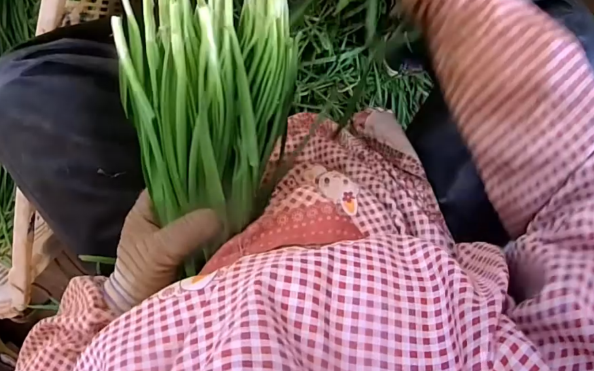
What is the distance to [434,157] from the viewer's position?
392 millimetres

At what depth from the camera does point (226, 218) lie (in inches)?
12.51

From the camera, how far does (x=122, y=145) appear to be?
1.166 ft

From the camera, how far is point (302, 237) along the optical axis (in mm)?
315

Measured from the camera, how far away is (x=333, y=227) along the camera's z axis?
12.53 inches

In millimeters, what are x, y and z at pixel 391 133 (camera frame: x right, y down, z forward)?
(99, -49, 422)

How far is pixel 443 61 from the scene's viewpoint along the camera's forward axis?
0.306 meters

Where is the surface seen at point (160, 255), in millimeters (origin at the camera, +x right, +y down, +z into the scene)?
(-101, 56, 307)

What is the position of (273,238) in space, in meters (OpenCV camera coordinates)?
(-0.017, 0.041, 0.324)

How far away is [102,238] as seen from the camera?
35.5 cm

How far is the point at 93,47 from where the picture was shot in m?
0.340

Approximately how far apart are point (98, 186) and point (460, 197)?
0.327 m

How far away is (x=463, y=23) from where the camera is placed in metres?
0.271
